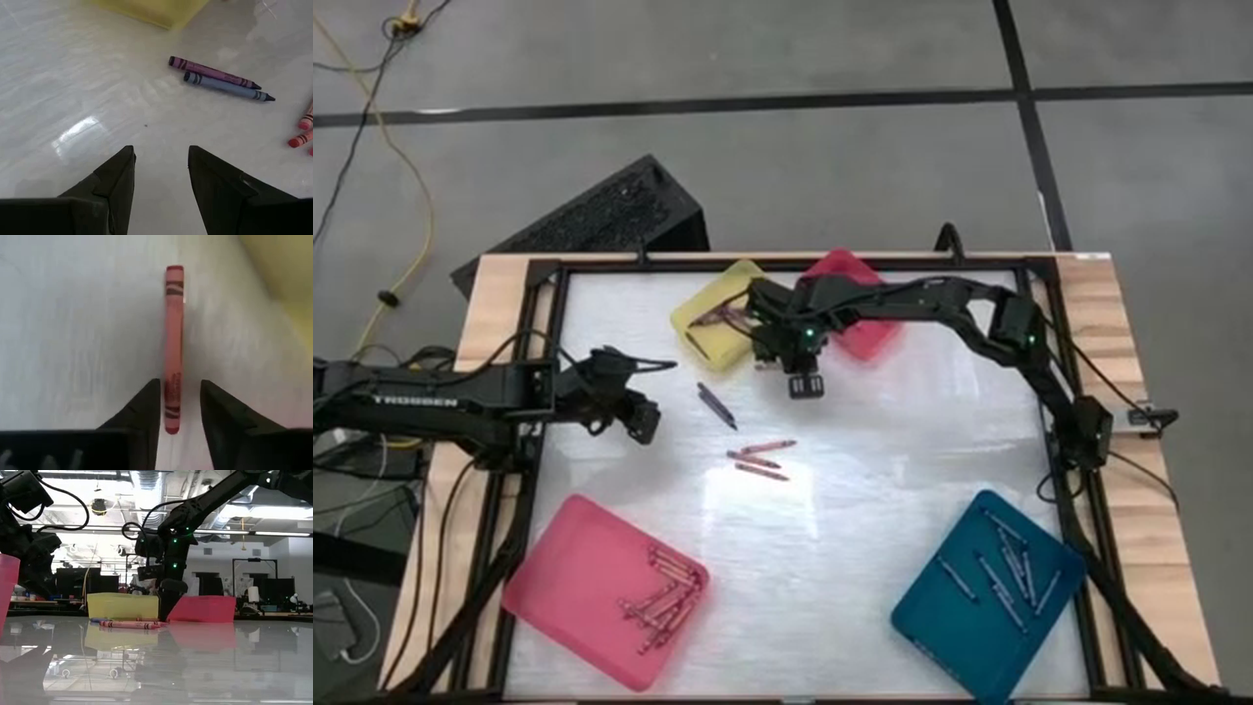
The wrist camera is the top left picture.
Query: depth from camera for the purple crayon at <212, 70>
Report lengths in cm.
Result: 19.1cm.
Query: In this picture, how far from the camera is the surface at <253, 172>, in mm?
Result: 186mm.
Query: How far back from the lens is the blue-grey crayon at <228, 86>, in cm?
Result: 19.3cm.
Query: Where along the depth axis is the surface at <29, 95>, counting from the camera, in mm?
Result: 145mm.
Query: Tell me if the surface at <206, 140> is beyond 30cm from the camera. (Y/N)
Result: N.
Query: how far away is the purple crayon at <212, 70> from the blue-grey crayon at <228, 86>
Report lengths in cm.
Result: 2.0cm.
